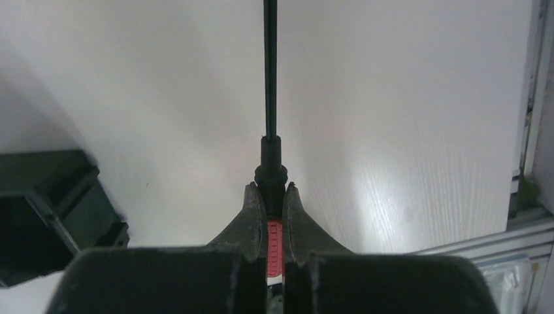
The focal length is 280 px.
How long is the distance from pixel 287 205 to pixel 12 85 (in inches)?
12.24

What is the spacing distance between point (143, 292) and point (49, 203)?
28.4 centimetres

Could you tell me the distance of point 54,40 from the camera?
0.790ft

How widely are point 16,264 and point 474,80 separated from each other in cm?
53.2

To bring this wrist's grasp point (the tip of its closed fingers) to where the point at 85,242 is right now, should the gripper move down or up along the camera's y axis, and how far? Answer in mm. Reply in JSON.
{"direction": "down", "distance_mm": 71}

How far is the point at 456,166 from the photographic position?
328 millimetres

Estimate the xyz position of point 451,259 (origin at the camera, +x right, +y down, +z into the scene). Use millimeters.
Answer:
(21, 12, 34)

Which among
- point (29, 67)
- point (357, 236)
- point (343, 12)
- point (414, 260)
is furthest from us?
point (357, 236)

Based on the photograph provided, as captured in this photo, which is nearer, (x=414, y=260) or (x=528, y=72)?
(x=414, y=260)

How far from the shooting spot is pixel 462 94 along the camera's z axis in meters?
0.277

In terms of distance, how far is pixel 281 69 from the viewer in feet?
0.852

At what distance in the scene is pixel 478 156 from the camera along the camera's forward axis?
12.61 inches

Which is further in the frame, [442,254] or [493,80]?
[493,80]

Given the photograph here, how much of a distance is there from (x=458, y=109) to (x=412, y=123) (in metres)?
0.047

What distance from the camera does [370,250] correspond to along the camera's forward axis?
16.09 inches

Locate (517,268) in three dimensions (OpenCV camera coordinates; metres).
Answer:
(0.361, 0.169, 0.423)

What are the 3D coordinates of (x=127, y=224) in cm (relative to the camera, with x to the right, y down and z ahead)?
(-20.1, 8.9, 37.1)

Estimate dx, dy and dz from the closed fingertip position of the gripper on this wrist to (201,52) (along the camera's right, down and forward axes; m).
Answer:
(-0.068, -0.110, 0.100)

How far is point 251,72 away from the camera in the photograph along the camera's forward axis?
0.854ft

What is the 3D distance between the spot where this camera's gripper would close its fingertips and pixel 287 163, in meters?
0.172

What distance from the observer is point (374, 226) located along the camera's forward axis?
1.256 feet

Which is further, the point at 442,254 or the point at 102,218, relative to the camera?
the point at 102,218

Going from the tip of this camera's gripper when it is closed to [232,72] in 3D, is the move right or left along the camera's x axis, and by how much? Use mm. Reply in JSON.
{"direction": "left", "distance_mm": 41}

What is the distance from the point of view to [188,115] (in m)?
0.284

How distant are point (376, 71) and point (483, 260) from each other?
349 mm

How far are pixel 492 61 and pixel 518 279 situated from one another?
37.4cm

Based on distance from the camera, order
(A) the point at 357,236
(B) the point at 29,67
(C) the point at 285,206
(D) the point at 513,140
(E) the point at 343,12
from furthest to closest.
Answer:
1. (A) the point at 357,236
2. (D) the point at 513,140
3. (B) the point at 29,67
4. (E) the point at 343,12
5. (C) the point at 285,206
